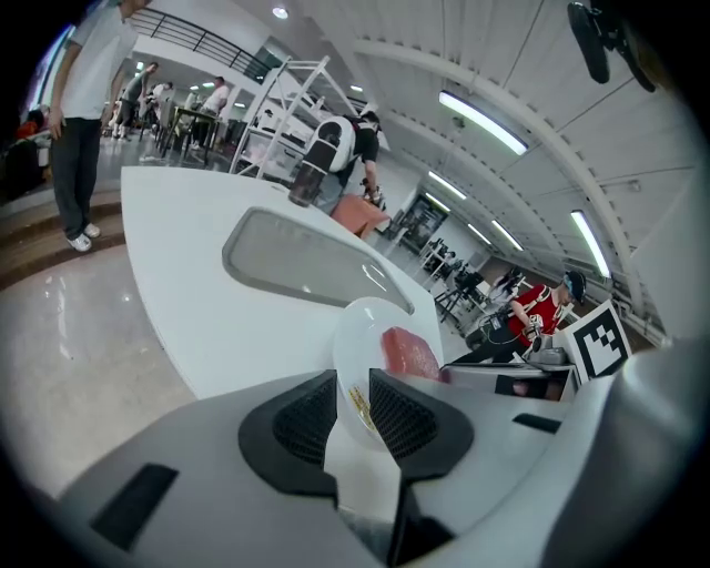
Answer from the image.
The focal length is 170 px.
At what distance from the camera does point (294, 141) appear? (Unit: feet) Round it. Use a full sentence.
Judging by eye, point (294, 141) is 5 feet from the camera.
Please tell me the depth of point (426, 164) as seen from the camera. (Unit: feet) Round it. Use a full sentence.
Point (426, 164) is at a depth of 12 feet.
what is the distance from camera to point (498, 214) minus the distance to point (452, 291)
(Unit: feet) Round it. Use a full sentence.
Subtracting the depth of point (452, 291) from that of point (498, 214) gives 3 feet.
